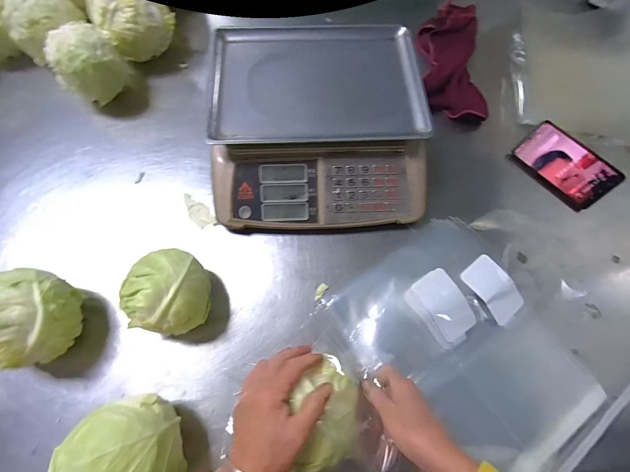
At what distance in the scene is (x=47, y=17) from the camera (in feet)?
1.59

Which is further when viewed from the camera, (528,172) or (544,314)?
(528,172)

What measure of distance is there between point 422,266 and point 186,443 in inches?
16.09

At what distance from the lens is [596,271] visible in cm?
49.9

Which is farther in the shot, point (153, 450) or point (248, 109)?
point (248, 109)

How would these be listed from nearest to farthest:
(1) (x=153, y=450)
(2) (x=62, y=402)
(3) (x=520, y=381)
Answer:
(1) (x=153, y=450) → (2) (x=62, y=402) → (3) (x=520, y=381)

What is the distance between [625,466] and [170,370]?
61.5 centimetres

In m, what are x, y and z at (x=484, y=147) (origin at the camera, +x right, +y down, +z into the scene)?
(0.330, -0.172, 0.588)

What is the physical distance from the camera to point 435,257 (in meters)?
0.47

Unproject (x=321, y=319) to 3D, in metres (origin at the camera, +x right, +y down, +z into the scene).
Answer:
(0.009, 0.125, 0.450)

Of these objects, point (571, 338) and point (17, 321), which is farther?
point (571, 338)

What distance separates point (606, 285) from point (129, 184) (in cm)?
80.8

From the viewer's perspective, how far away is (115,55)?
497 millimetres

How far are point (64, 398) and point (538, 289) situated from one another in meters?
0.69

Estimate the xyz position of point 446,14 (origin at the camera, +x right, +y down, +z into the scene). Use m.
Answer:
(0.272, -0.459, 0.623)

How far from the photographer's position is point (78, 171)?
0.50 metres

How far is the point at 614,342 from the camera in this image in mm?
455

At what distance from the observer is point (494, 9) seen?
670 mm

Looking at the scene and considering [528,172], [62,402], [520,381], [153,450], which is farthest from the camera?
[528,172]

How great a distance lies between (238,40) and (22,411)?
1.971ft

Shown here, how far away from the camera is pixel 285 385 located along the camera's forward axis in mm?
299

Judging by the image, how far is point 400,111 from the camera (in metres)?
0.45

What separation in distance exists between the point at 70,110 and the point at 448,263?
2.357ft
